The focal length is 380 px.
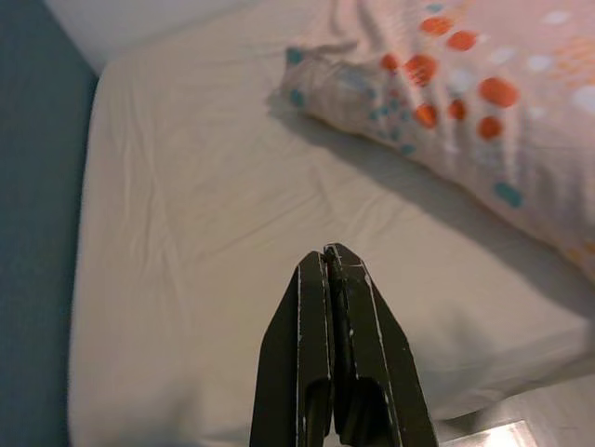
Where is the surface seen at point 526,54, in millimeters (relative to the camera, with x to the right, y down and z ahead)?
(220, -163, 367)

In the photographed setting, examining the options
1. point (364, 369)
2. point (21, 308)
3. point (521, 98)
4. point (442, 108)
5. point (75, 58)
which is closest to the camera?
point (364, 369)

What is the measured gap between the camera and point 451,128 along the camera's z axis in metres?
0.400

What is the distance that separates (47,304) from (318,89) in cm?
47.4

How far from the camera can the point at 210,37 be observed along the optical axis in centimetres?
84.5

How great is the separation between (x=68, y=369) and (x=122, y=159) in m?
0.369

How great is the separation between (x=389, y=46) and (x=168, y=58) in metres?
0.574

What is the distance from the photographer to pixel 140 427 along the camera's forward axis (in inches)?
17.30

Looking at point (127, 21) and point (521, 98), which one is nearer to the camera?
point (521, 98)

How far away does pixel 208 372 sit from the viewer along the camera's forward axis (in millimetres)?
455

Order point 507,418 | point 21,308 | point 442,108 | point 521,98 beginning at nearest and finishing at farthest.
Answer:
1. point 521,98
2. point 442,108
3. point 21,308
4. point 507,418

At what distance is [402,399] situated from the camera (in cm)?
6.3

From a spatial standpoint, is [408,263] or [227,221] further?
[227,221]

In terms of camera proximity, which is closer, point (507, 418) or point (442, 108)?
point (442, 108)

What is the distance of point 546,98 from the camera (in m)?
0.346

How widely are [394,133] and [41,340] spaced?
1.692ft

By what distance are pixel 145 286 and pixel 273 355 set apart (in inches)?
20.40

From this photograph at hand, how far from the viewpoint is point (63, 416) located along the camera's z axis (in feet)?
1.570

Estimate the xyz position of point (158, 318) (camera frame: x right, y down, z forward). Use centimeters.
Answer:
(-19.0, 12.9, 50.7)

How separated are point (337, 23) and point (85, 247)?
0.503 metres

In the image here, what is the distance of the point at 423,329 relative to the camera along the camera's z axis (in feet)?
1.399

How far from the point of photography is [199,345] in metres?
0.475

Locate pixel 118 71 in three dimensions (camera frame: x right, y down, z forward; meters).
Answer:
(-0.406, -0.336, 0.844)
